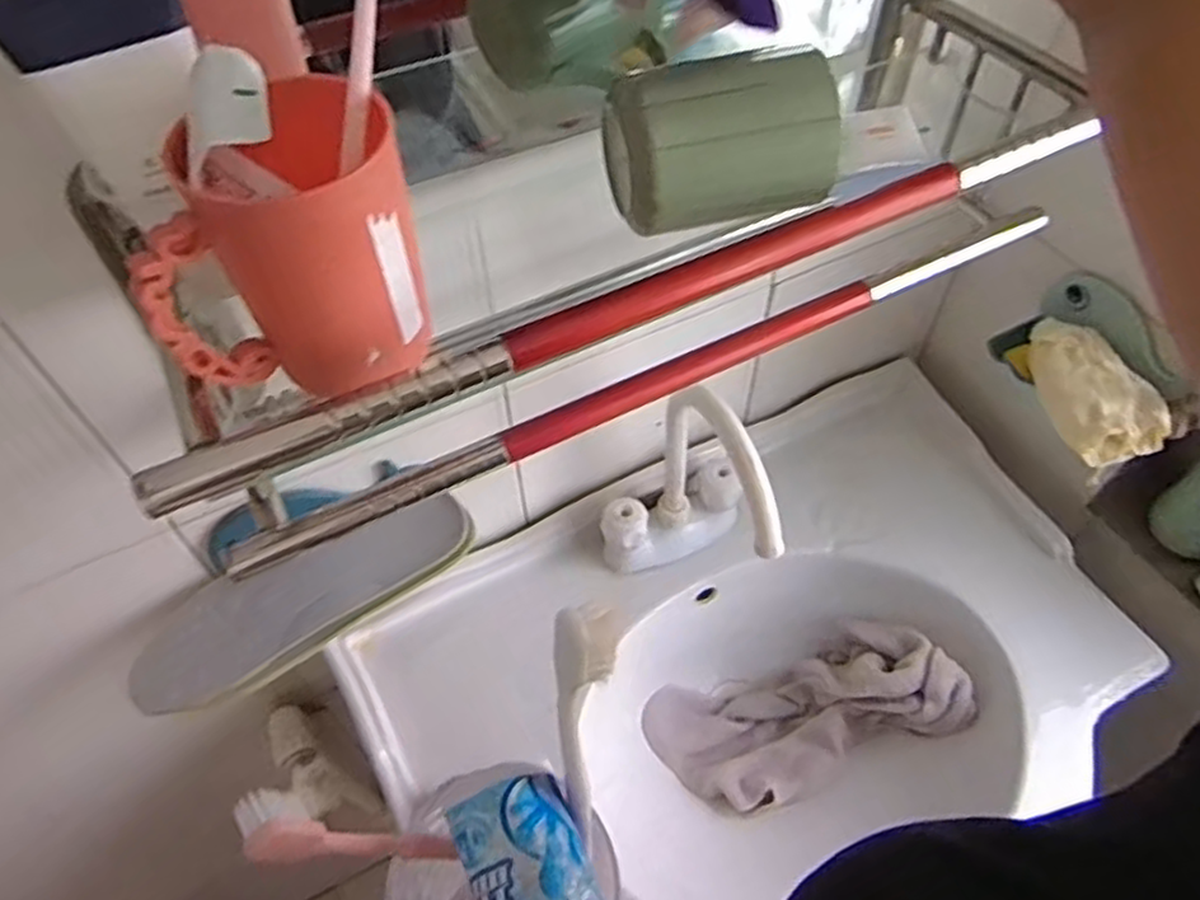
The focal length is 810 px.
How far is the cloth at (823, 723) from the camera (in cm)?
77.9
